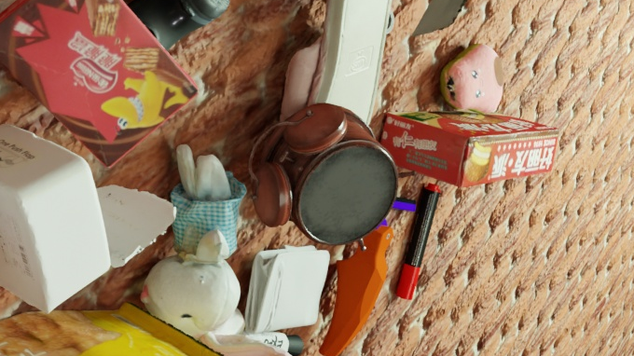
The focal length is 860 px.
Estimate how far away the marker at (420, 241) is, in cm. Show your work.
Edges: (432, 183), (403, 299)
Physical size across the line of sight ≈ 14.9 cm
Size in pixels = sqrt((432 - 403)^2 + (299 - 183)^2) = 120 px
Distance from the camera = focal length * physical size / size in pixels = 860 * 14.9 / 120 = 106.8 cm
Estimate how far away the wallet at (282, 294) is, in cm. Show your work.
Edges: (286, 245), (286, 329)
Physical size across the line of sight ≈ 8.4 cm
Size in pixels = 329 - 245 = 84 px
Distance from the camera = focal length * physical size / size in pixels = 860 * 8.4 / 84 = 86.0 cm
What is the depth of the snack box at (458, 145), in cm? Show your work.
Edges: (379, 139), (559, 139)
Physical size across the line of sight ≈ 21.6 cm
Size in pixels = 559 - 379 = 180 px
Distance from the camera = focal length * physical size / size in pixels = 860 * 21.6 / 180 = 103.2 cm
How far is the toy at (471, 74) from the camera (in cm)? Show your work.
Edges: (473, 44), (474, 110)
Physical size across the line of sight ≈ 8.2 cm
Size in pixels = sqrt((474 - 473)^2 + (110 - 44)^2) = 66 px
Distance from the camera = focal length * physical size / size in pixels = 860 * 8.2 / 66 = 106.8 cm
